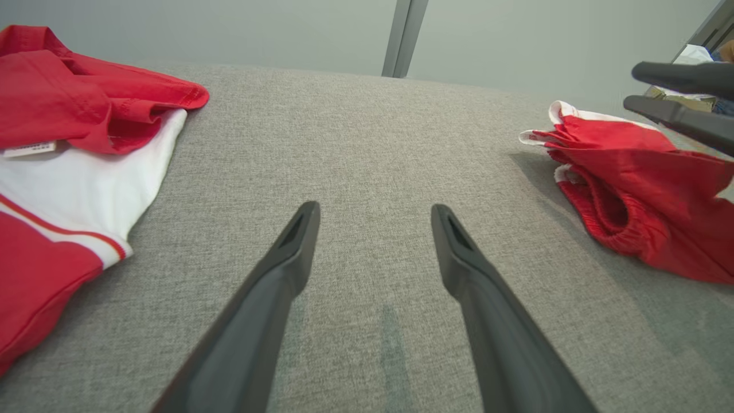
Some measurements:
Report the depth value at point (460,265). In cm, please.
8.0

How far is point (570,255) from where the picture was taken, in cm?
17.4

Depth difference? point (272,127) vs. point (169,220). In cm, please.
6.7

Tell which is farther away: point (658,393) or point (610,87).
point (610,87)

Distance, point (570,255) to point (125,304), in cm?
23.8

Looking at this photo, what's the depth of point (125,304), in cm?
11.0

